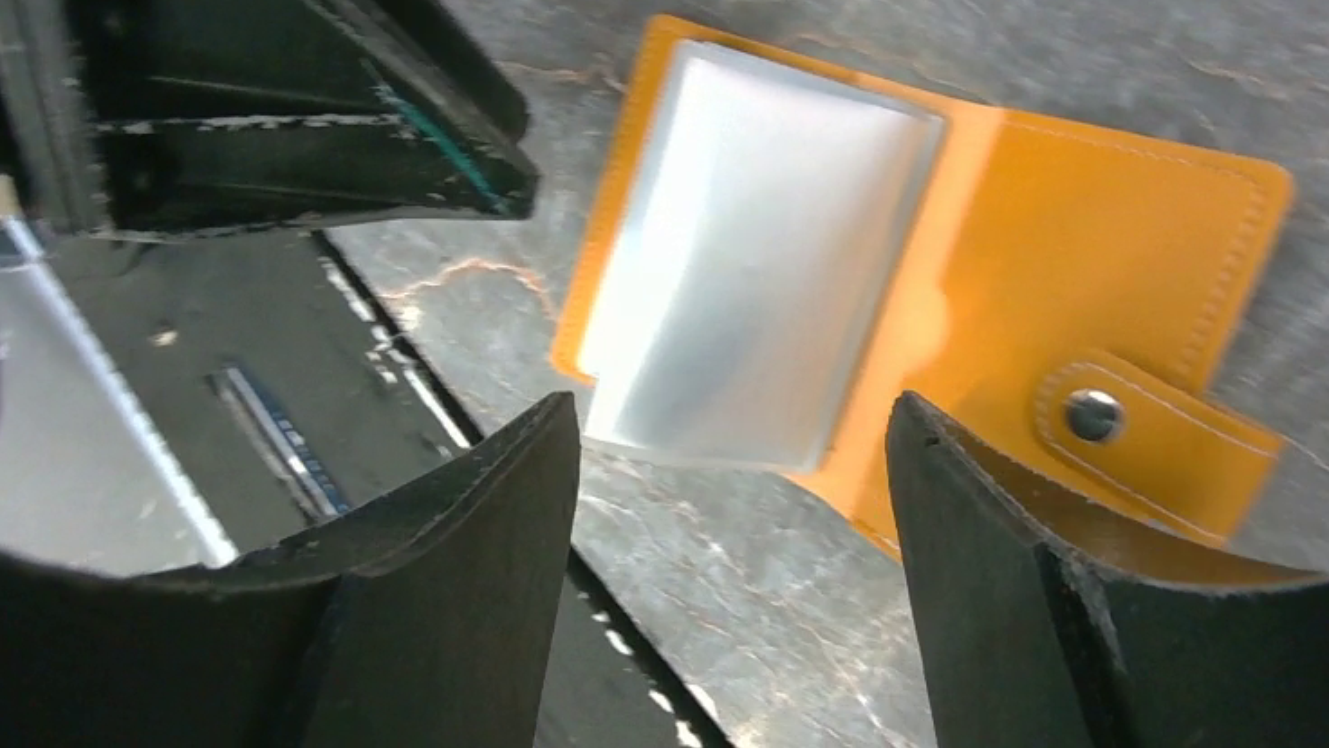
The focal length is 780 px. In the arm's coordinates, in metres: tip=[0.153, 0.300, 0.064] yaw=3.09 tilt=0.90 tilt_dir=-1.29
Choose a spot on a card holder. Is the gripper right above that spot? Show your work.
Card holder: pixel (1086, 239)
Going straight down, the gripper lands at: (806, 377)
Error right in the picture ≈ 0.062 m
Error up in the picture ≈ 0.031 m
Picture right, in the arm's axes = (cos(yaw), sin(yaw)) = (cos(3.09), sin(3.09)) = (-0.999, 0.052)
Picture up, in the arm's axes = (-sin(yaw), cos(yaw)) = (-0.052, -0.999)
Move = error right × picture right + error up × picture up = 0.062 × (-0.999, 0.052) + 0.031 × (-0.052, -0.999) = (-0.064, -0.028) m
Target = tip + move = (0.153, 0.300) + (-0.064, -0.028) = (0.089, 0.272) m
Distance to move = √((-0.064)² + (-0.028)²) = 0.070 m
Lined up (within 0.02 m)? 0.070 ≥ 0.02, so no
